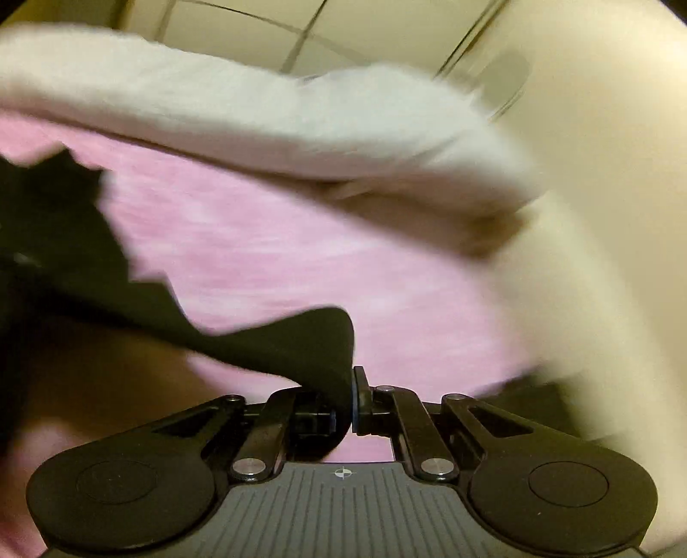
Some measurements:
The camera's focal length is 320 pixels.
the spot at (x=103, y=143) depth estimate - 40.5 cm
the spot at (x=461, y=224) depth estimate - 67.2 cm
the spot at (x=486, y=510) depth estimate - 4.4 cm
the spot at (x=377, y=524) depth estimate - 4.4 cm
